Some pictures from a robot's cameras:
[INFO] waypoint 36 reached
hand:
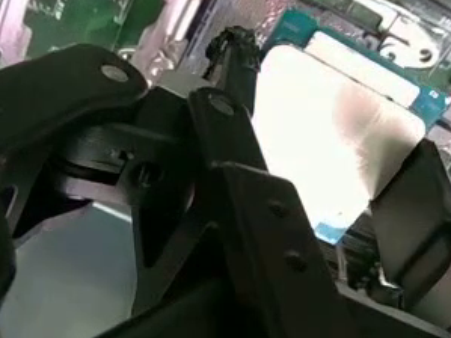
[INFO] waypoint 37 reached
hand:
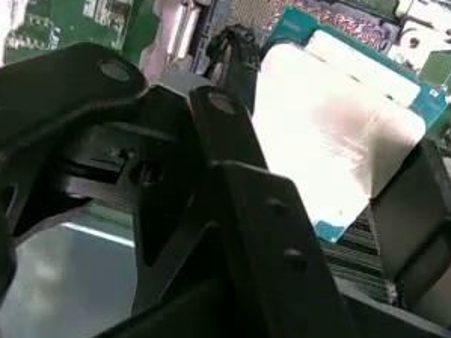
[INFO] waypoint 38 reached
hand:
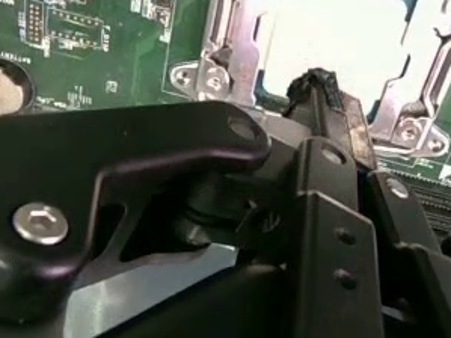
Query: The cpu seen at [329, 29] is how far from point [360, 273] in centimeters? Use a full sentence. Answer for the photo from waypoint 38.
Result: Point [360, 273] and the cpu seen at [329, 29] sit about 12.0 cm from each other.
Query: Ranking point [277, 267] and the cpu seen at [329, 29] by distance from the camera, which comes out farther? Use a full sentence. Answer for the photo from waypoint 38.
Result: Between point [277, 267] and the cpu seen at [329, 29], the more distant from the lens is the cpu seen at [329, 29].
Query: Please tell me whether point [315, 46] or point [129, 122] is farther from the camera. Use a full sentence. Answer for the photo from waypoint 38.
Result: Comparing point [315, 46] with point [129, 122], the object at greater depth is point [315, 46].
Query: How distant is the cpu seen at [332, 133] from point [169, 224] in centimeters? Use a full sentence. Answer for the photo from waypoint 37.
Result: The direct distance between point [169, 224] and the cpu seen at [332, 133] works out to 5.4 cm.
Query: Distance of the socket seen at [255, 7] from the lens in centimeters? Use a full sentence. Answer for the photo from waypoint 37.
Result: The photo places the socket seen at [255, 7] at a depth of 18.9 cm.
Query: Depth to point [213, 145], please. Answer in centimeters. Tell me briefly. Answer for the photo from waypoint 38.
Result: The depth of point [213, 145] is 10.6 cm.
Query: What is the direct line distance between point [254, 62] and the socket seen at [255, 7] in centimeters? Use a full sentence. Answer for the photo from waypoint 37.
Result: From point [254, 62] to the socket seen at [255, 7] it is 5.7 cm.
